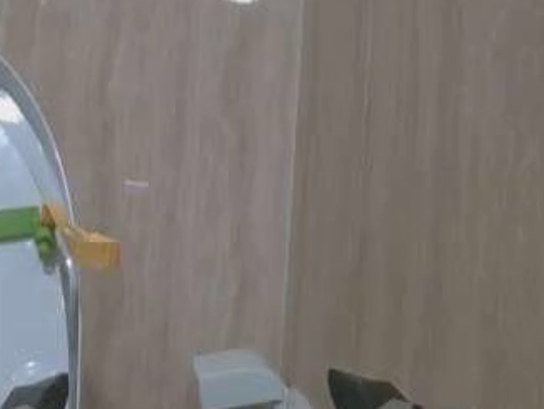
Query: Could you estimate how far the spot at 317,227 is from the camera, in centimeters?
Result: 79.7
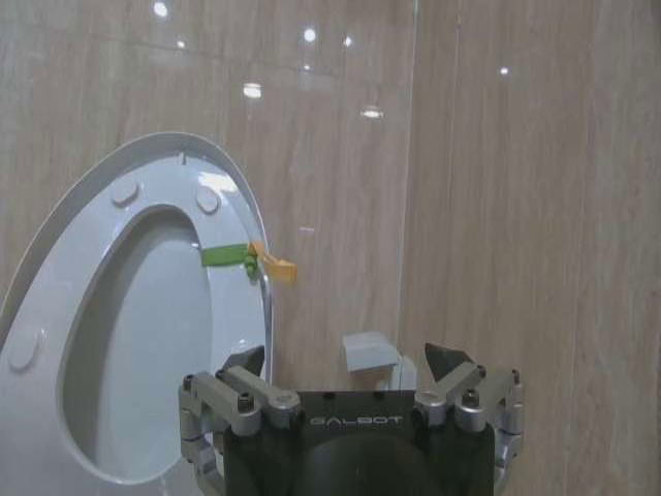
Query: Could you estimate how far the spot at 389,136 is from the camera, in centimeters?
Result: 88.4
